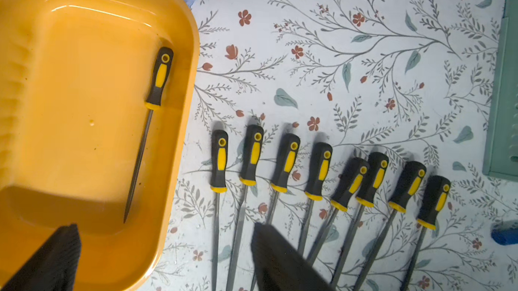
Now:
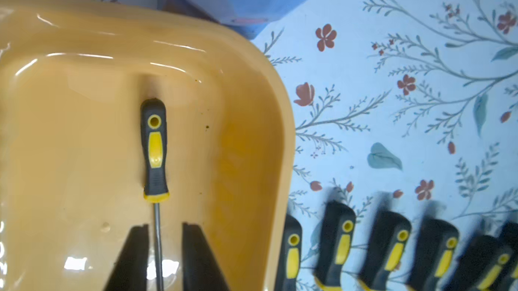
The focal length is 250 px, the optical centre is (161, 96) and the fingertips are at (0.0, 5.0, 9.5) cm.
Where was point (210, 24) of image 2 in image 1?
out of view
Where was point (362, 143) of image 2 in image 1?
[270, 87]
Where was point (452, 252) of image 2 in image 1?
[328, 161]
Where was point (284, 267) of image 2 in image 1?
[216, 163]
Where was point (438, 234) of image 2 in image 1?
[320, 150]
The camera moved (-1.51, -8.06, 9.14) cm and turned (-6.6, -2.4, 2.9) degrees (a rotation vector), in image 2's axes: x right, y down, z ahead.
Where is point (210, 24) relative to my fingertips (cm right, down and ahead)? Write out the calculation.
Match in image 1: out of view, so can't triangulate
Depth ~ 9.8 cm
Right of the camera = (x - centre x) * depth / focal length = (210 - 161) * 9.8 / 250 = 1.9 cm
Down from the camera = (y - centre y) * depth / focal length = (24 - 96) * 9.8 / 250 = -2.8 cm
Offset = (right, down, depth) - fingertips = (1.9, -2.8, 9.8) - (0.0, 5.0, 9.5) = (1.9, -7.8, 0.3) cm
Would the fingertips close on that exact spot? no
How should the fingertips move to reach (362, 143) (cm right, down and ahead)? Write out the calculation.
Match in image 1: (270, 87)
Lens distortion: small
With the camera's turn undone = (270, 87) rotated by (6.6, 2.4, -2.9) degrees = (283, 51)
Disparity in y = 51 - 143 = -92 px
Pixels from centre = 51 - 96 = -45 px
Depth = (focal length * move down - pixels from centre * move ahead) / disparity = (250 * (-8.06) - (-45) * 9.14) / (-92) = (-2015 - (-411.3)) / (-92) = -1603.7 / (-92) = 17.4 cm
Right of the camera ~ 14.0 cm
Down from the camera ~ 3.0 cm
Offset = (right, down, depth) - fingertips = (14.0, 3.0, 17.4) - (0.0, 5.0, 9.5) = (14.0, -2.0, 7.9) cm
Would the fingertips close on that exact spot? no
